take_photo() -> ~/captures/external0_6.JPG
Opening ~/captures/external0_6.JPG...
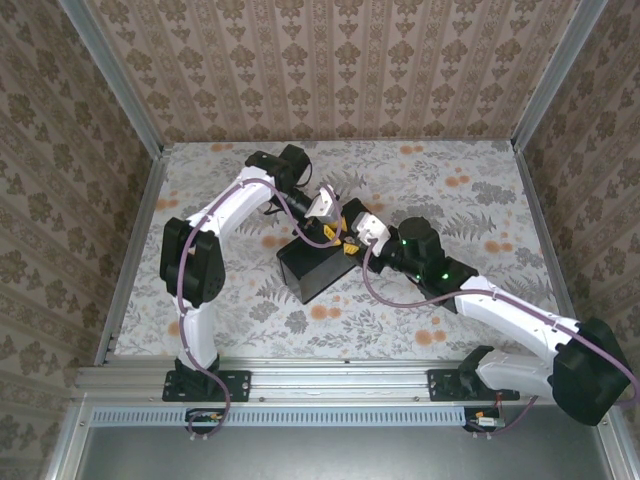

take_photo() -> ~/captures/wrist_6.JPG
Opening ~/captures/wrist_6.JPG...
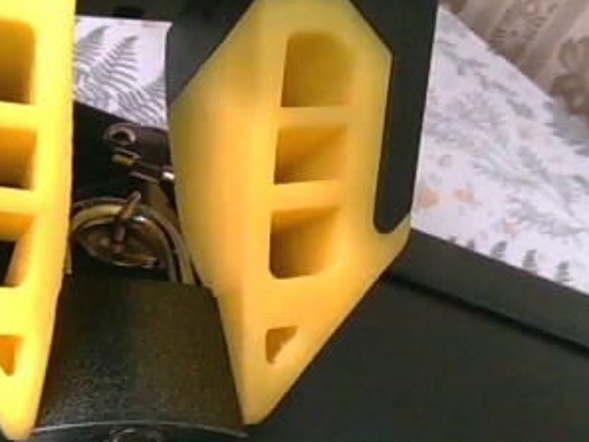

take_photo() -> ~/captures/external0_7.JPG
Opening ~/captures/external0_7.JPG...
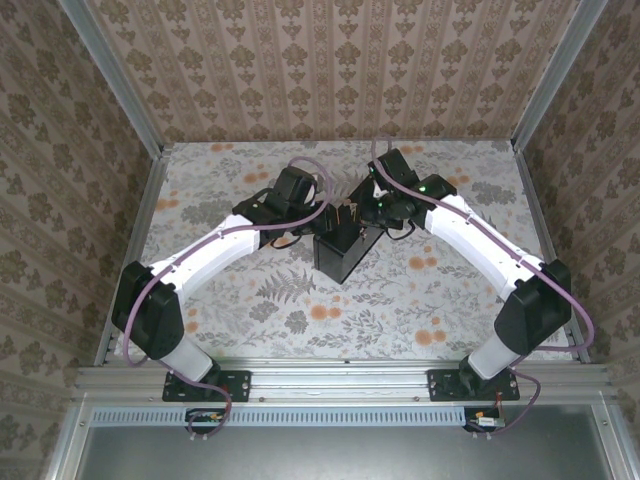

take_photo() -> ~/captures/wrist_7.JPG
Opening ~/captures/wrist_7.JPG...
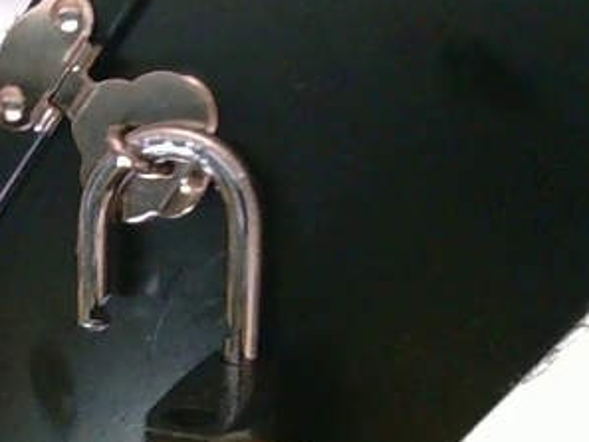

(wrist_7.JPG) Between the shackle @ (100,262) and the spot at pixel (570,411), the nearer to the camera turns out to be the shackle @ (100,262).
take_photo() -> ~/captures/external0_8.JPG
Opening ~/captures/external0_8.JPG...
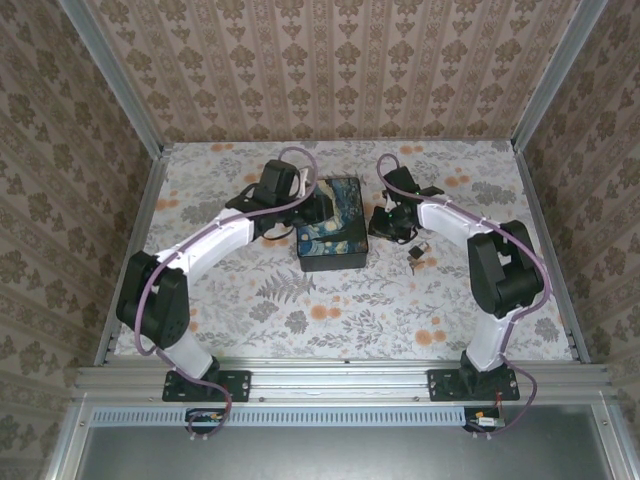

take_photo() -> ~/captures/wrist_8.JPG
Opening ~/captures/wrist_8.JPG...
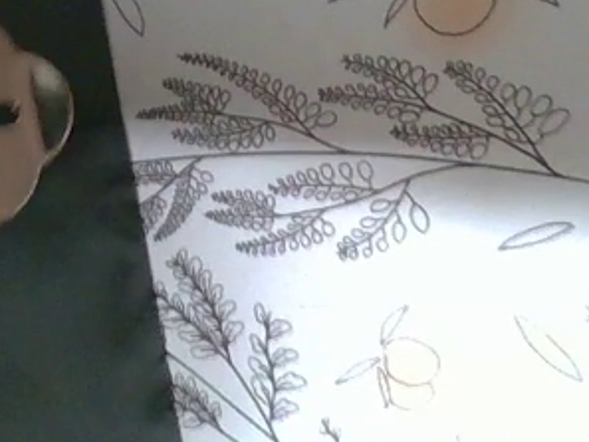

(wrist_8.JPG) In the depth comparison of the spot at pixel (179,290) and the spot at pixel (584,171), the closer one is the spot at pixel (584,171).
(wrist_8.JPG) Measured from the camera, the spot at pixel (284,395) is 6 inches away.
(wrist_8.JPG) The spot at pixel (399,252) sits 5 inches from the camera.
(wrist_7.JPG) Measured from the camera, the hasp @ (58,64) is 4 inches away.
